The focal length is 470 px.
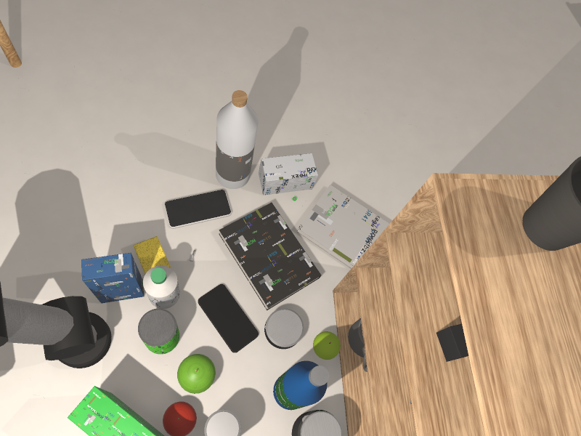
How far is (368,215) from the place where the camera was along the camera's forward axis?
3.952 feet

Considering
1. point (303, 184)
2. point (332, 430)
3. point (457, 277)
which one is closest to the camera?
point (457, 277)

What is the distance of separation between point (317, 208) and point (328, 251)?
0.114 metres

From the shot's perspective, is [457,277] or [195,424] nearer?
[457,277]

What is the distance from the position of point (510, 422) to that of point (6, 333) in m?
0.657

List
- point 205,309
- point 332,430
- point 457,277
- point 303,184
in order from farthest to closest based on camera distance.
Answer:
point 303,184, point 205,309, point 332,430, point 457,277

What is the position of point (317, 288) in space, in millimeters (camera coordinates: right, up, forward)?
(63, -168, 1125)

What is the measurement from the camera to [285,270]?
110.5 centimetres

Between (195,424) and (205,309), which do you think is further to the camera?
(205,309)

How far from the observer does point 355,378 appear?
1046 mm

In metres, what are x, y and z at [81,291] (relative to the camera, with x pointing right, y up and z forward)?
(-0.457, -0.161, 1.040)

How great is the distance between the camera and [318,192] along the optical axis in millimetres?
1234

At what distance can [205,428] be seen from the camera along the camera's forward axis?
0.858 m

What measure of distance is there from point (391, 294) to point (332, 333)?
0.179 metres

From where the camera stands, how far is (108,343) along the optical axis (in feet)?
3.218

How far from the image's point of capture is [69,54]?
50.80 inches

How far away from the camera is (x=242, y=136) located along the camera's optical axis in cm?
99.1

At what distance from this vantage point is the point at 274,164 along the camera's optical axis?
45.69 inches

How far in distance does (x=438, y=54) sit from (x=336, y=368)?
3.393 feet

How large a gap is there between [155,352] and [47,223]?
1.310 ft

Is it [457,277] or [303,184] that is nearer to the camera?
[457,277]

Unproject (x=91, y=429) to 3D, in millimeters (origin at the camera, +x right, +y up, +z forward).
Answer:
(-332, -353, 794)

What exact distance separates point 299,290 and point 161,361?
342 millimetres
